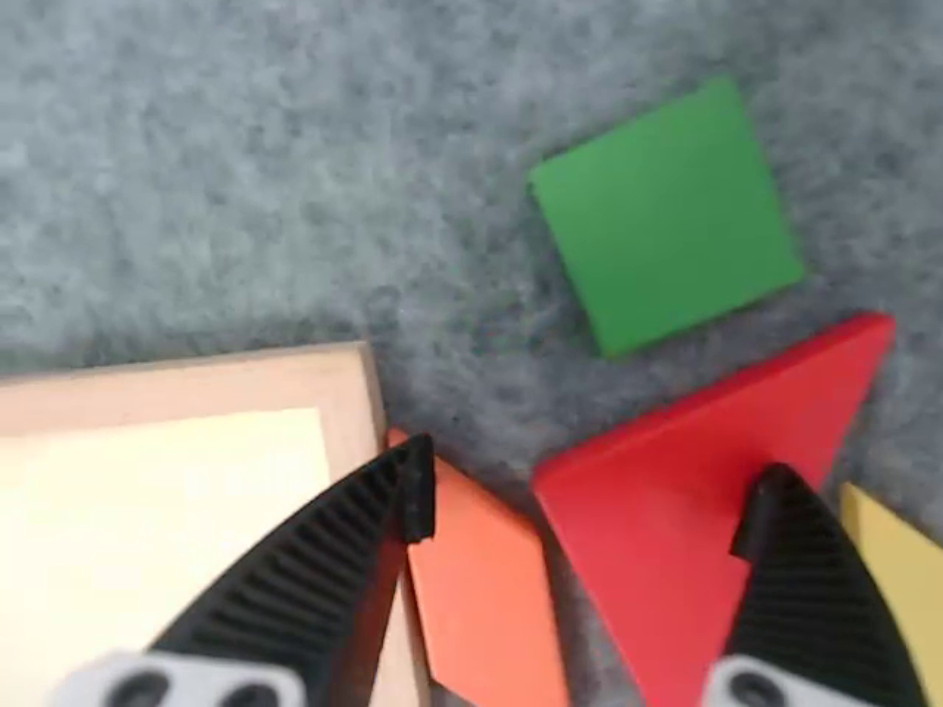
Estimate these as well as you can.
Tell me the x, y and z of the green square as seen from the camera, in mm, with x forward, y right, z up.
(106, 28, 22)
